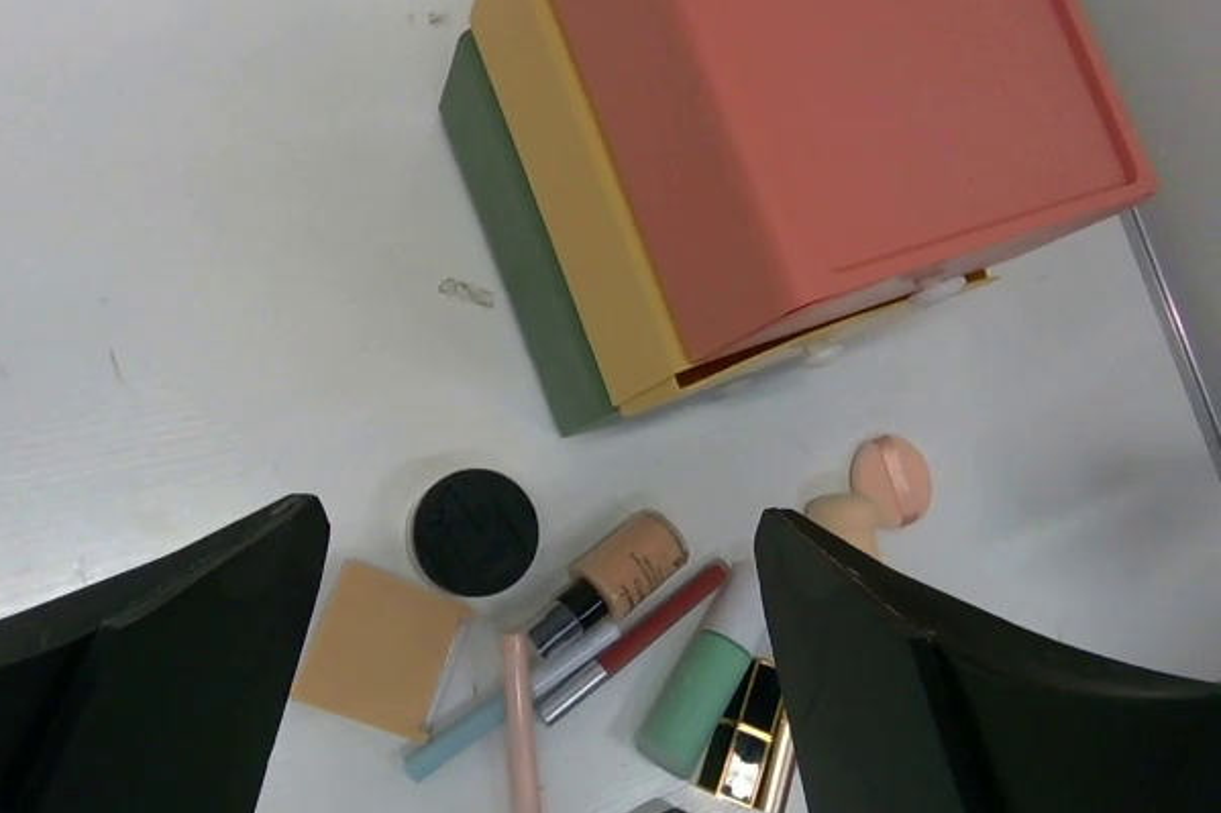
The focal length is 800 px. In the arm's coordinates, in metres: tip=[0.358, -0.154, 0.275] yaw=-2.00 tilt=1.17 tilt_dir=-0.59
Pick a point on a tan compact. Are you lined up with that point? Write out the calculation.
Tan compact: pixel (378, 644)
Going straight down, the gripper lands at: (371, 590)
Offset right in the image: about 0.005 m
Offset up in the image: about -0.025 m
Image right, in the arm's axes = (cos(yaw), sin(yaw)) = (cos(-2.00), sin(-2.00)) = (-0.416, -0.909)
Image up, in the arm's axes = (-sin(yaw), cos(yaw)) = (0.909, -0.416)
Move = offset right * image right + offset up * image up = 0.005 * (-0.416, -0.909) + (-0.025) * (0.909, -0.416) = (-0.025, 0.006) m
New position = tip + move = (0.358, -0.154) + (-0.025, 0.006) = (0.333, -0.148) m
Distance to move = sqrt((-0.025)^2 + 0.006^2) = 0.026 m
Lined up (within 0.02 m)? 0.026 >= 0.02, so no
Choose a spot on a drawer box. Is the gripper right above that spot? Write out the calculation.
Drawer box: pixel (814, 117)
Going straight down, the gripper lands at: (371, 590)
Offset right in the image: about 0.102 m
Offset up in the image: about 0.138 m
Image right, in the arm's axes = (cos(yaw), sin(yaw)) = (cos(-2.00), sin(-2.00)) = (-0.416, -0.909)
Image up, in the arm's axes = (-sin(yaw), cos(yaw)) = (0.909, -0.416)
Move = offset right * image right + offset up * image up = 0.102 * (-0.416, -0.909) + 0.138 * (0.909, -0.416) = (0.083, -0.150) m
New position = tip + move = (0.358, -0.154) + (0.083, -0.150) = (0.441, -0.304) m
Distance to move = sqrt(0.083^2 + (-0.150)^2) = 0.171 m
Lined up (within 0.02 m)? 0.171 >= 0.02, so no
